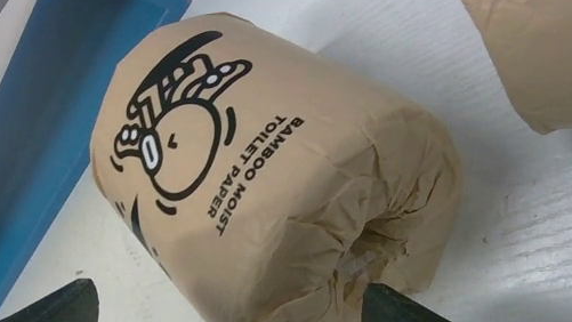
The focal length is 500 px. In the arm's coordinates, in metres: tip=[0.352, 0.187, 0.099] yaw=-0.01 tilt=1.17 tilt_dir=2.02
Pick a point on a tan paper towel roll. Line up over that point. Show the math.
Tan paper towel roll: pixel (278, 176)
Spot straight below the gripper: (229, 290)
Offset right in the image ≈ 0.023 m
Offset up in the image ≈ 0.031 m
Image right, in the arm's axes = (cos(yaw), sin(yaw)) = (cos(-0.01), sin(-0.01)) = (1.000, -0.010)
Image up, in the arm's axes = (-sin(yaw), cos(yaw)) = (0.010, 1.000)
Move = offset right · image right + offset up · image up = 0.023 · (1.000, -0.010) + 0.031 · (0.010, 1.000) = (0.023, 0.031) m
Goal = tip + move = (0.352, 0.187) + (0.023, 0.031) = (0.375, 0.218) m
Length of the move = √(0.023² + 0.031²) = 0.039 m
Already lined up (within 0.02 m)? 0.039 ≥ 0.02, so no
